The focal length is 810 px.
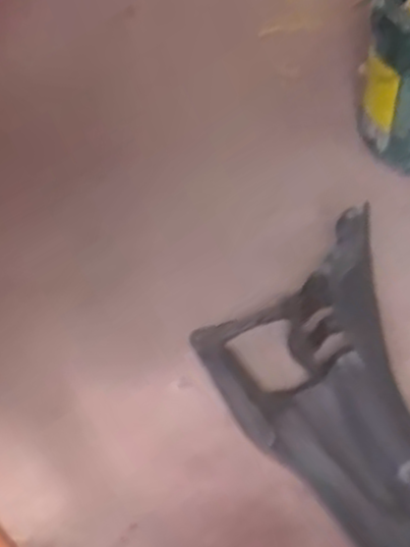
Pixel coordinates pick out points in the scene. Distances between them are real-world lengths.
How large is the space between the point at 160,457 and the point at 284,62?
47.56 inches

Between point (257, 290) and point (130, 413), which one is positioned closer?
point (130, 413)

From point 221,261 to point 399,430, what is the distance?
81.6 centimetres

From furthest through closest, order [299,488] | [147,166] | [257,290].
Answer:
1. [147,166]
2. [257,290]
3. [299,488]

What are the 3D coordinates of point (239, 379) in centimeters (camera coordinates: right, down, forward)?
(4.8, 14.6, 111.5)

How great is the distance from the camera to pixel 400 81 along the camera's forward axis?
1.397 metres

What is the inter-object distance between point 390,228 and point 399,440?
0.659 meters

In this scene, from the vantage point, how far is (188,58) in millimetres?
2103

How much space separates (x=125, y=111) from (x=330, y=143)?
56.5 centimetres

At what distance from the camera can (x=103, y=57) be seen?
2.133m

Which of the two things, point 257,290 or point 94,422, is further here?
point 257,290

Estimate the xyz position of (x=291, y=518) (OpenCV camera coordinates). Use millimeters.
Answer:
(106, 304, 982)

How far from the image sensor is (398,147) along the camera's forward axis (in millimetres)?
1477

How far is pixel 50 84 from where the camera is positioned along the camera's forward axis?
6.833ft

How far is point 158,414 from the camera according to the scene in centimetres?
112.2

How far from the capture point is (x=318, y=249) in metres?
1.550

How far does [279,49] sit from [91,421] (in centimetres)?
121.9

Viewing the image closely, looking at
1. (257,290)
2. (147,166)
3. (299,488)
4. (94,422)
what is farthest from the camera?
(147,166)

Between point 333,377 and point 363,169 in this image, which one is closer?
point 333,377

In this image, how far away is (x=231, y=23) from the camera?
84.16 inches

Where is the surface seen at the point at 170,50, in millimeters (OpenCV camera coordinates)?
(-81, -552, 2120)

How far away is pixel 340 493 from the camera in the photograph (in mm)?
960

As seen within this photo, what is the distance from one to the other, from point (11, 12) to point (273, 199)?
34.81 inches
